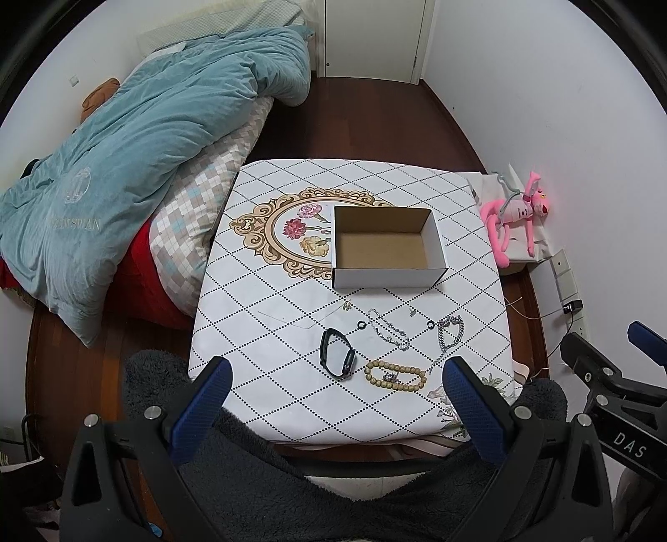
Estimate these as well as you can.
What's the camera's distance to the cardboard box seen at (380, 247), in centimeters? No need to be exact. It's roughly 46 cm from the lens.
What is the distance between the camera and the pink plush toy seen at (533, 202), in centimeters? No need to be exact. It's about 71 cm away.
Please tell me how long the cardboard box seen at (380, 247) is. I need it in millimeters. Estimated 194 mm.
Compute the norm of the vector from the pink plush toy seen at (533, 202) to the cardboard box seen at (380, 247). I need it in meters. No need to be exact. Looks like 0.74 m.
